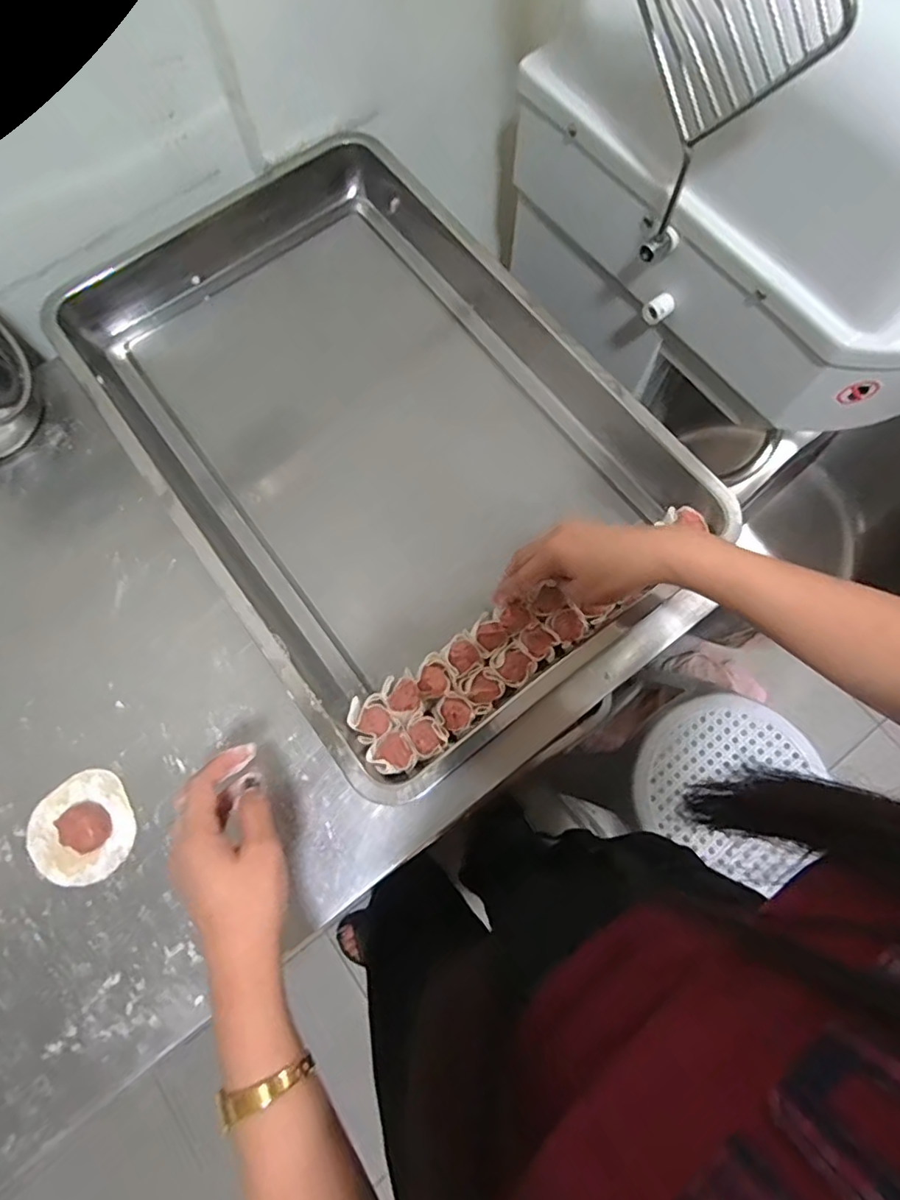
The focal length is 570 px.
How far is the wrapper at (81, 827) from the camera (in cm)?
45.6
